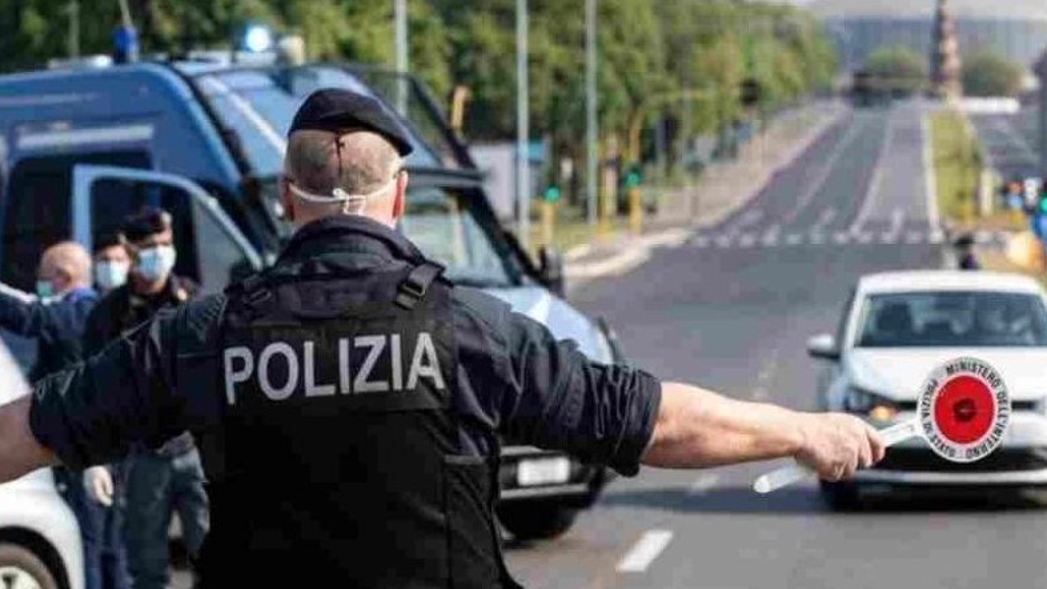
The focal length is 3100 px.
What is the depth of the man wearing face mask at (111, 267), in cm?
1286.7
